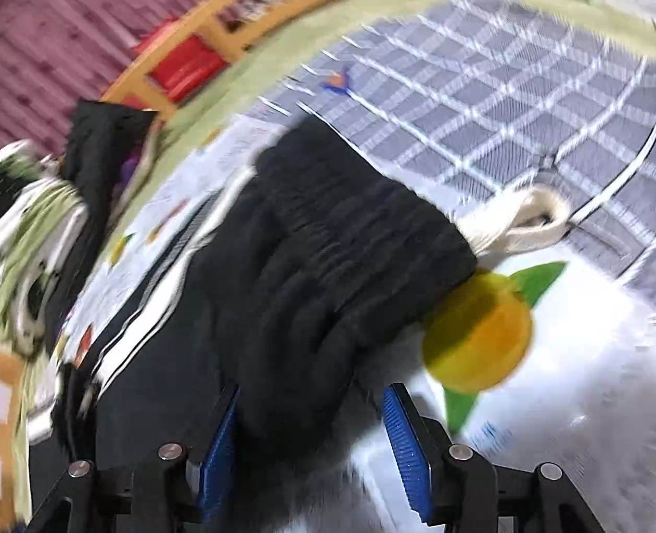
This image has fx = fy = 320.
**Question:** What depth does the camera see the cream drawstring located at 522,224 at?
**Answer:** Somewhere near 12.7 cm.

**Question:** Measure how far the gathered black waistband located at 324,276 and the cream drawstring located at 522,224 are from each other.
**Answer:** Roughly 9.3 cm in a straight line.

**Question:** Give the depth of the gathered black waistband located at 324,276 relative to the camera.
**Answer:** Approximately 12.7 cm.

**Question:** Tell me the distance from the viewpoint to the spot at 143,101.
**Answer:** I'd say 78.3 cm.

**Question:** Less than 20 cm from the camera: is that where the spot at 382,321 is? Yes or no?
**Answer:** Yes.

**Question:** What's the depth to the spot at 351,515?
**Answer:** Maybe 10.4 cm.

